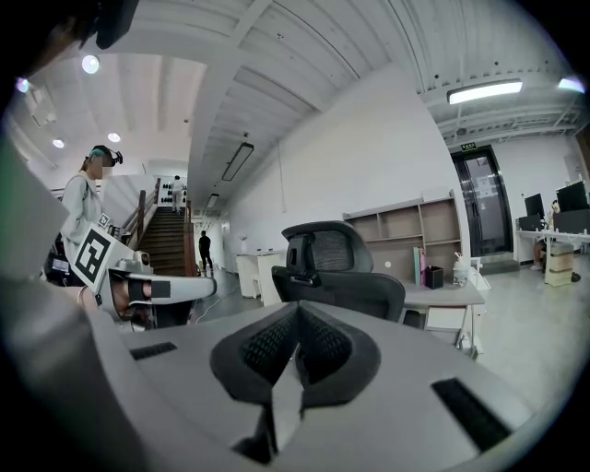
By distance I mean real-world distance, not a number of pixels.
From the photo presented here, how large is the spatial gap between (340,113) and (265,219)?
1.966 m

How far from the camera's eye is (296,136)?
5.980 feet

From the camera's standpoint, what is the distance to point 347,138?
1280mm

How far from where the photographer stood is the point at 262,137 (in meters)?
2.026

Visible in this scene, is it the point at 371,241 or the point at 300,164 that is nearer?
the point at 371,241

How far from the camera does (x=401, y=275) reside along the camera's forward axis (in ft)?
3.205

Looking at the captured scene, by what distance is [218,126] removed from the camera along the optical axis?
62.85 inches

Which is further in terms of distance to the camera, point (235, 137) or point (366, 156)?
point (235, 137)

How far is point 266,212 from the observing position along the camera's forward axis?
8.037 ft

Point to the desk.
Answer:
(445, 296)

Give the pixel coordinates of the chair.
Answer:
(341, 267)

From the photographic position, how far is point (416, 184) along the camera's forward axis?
884 millimetres

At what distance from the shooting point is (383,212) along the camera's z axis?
1057 millimetres

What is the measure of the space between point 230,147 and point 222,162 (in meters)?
0.546

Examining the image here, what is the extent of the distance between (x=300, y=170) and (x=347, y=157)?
694mm

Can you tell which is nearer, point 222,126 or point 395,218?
point 395,218

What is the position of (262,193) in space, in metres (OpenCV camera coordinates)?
(-0.675, -0.768, 2.552)

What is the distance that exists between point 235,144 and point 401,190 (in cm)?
251.3

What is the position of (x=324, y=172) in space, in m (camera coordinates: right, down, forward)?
(0.305, -0.705, 1.530)
